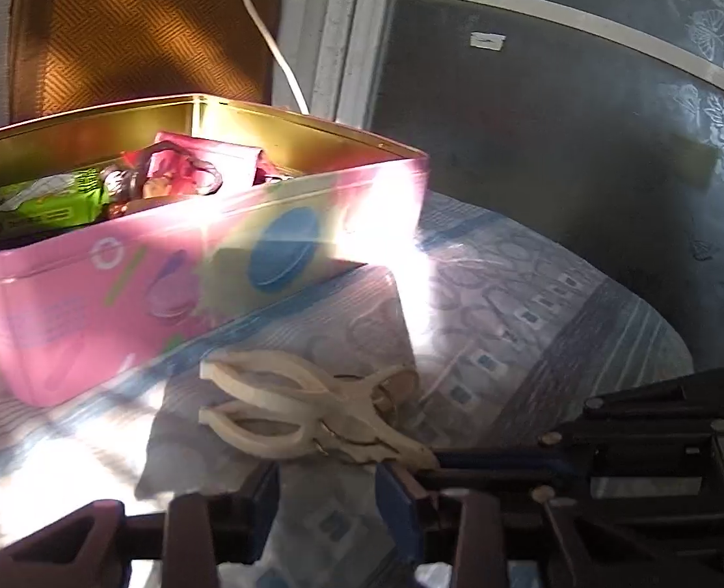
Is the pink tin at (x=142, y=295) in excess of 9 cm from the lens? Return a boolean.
true
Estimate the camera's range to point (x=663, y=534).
8.8 cm
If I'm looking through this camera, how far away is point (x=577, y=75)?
45.6 cm
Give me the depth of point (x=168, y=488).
14.8 cm
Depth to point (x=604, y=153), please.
47.2 cm
